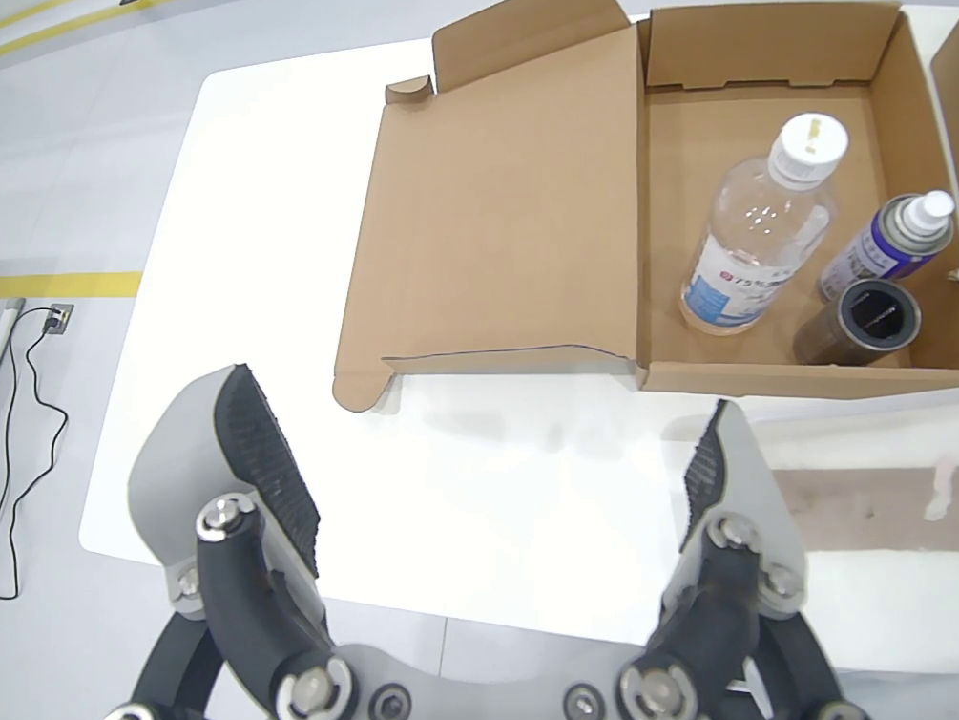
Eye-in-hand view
- the white cap at (809, 150) est. width: 3 cm
- the purple spray can at (885, 247) z distance from camera: 28 cm
- the short black cylinder at (865, 323) range from camera: 30 cm
